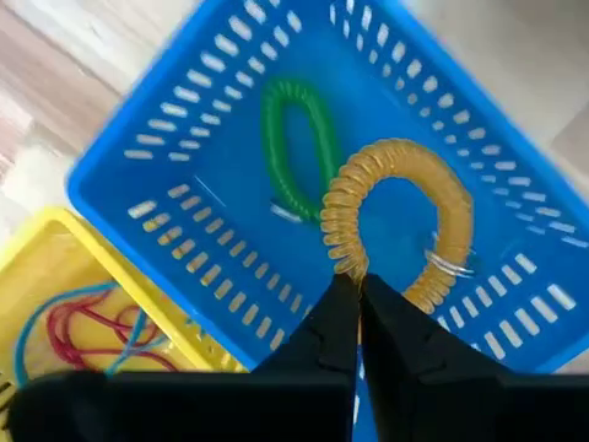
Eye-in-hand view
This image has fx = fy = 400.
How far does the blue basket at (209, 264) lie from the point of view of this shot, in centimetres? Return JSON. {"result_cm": 15.6}
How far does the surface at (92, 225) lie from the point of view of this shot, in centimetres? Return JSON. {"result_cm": 13.5}
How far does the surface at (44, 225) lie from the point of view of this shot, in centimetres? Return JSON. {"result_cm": 13.8}
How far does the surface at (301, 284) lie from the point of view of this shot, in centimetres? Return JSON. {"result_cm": 18.6}
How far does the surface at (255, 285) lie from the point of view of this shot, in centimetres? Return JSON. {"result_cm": 16.7}
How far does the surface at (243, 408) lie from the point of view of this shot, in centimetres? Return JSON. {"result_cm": 3.5}
